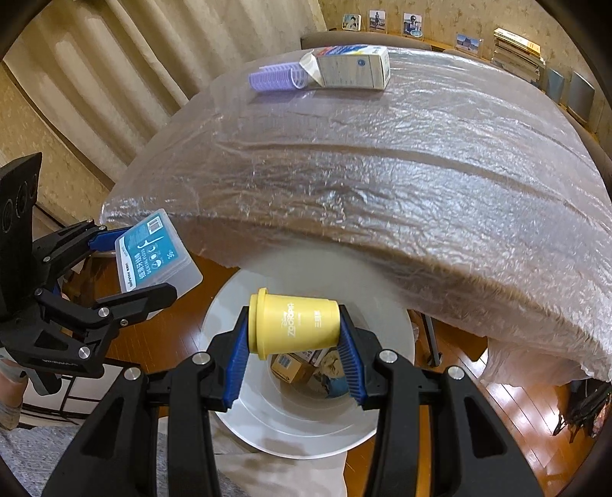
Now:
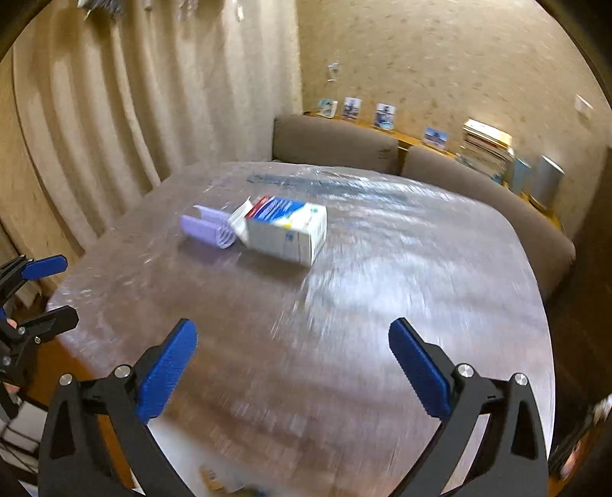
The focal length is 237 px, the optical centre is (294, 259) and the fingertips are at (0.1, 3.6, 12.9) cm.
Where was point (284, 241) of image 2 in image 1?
[356, 69]
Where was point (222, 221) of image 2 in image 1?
[293, 67]
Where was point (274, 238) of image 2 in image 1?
[346, 68]
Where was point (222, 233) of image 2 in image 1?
[295, 73]
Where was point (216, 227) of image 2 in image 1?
[289, 69]
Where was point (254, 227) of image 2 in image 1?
[326, 62]
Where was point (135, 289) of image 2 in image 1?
[208, 139]
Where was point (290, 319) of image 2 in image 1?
[378, 116]
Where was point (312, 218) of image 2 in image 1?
[378, 50]
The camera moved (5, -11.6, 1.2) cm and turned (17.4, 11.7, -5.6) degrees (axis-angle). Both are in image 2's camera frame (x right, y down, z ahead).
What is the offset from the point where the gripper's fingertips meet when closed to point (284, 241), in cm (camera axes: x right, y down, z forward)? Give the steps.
Match in image 1: (356, 69)
Lens distortion: too large to triangulate
Depth by eye ≈ 24.6 cm
Right of the camera = (x - centre x) · depth / focal length = (284 - 294) · 24.6 / 237 = -1.0 cm
Down from the camera = (y - centre y) · depth / focal length = (241 - 259) · 24.6 / 237 = -1.9 cm
From the fingertips = (right, down, depth) - fingertips = (-1.0, -1.9, 24.6) - (0.1, 3.6, 12.9) = (-1.1, -5.5, 11.7) cm
Between the fingers? no
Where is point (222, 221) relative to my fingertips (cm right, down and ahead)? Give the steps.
Match in image 1: (293, 67)
Lens distortion: too large to triangulate
Depth by eye ≈ 26.8 cm
Right of the camera ≈ -8.4 cm
Down from the camera ≈ -4.4 cm
From the fingertips = (right, down, depth) - fingertips = (-8.4, -4.4, 26.8) - (0.1, 3.6, 12.9) = (-8.5, -8.0, 13.9) cm
Between the fingers? no
